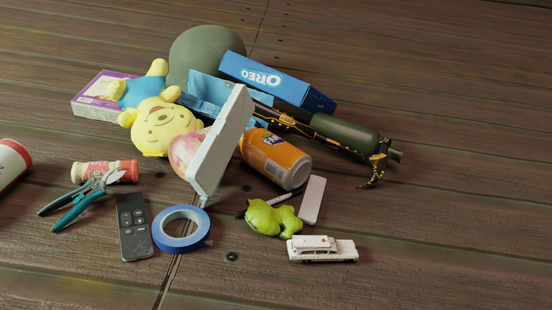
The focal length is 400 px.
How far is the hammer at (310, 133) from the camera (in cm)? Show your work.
Opposite edges: (253, 115), (386, 154)
Actual size across the view ≈ 28.2 cm
Size in pixels = sqrt((386 - 253)^2 + (154 - 115)^2) = 139 px
Distance from the camera = focal length * actual size / size in pixels = 400 * 28.2 / 139 = 81.2 cm
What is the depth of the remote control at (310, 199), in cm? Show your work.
Opposite edges: (319, 176), (305, 224)
Actual size across the view ≈ 9.3 cm
Size in pixels = sqrt((319 - 305)^2 + (224 - 176)^2) = 50 px
Distance from the camera = focal length * actual size / size in pixels = 400 * 9.3 / 50 = 74.4 cm
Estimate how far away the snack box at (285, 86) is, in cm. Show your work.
Opposite edges: (222, 57), (334, 110)
Actual size across the view ≈ 29.9 cm
Size in pixels = sqrt((334 - 222)^2 + (110 - 57)^2) = 124 px
Distance from the camera = focal length * actual size / size in pixels = 400 * 29.9 / 124 = 96.5 cm
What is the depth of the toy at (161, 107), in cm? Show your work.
Opposite edges: (120, 79), (167, 155)
Actual size across the view ≈ 18.5 cm
Size in pixels = sqrt((167 - 120)^2 + (155 - 79)^2) = 89 px
Distance from the camera = focal length * actual size / size in pixels = 400 * 18.5 / 89 = 83.1 cm
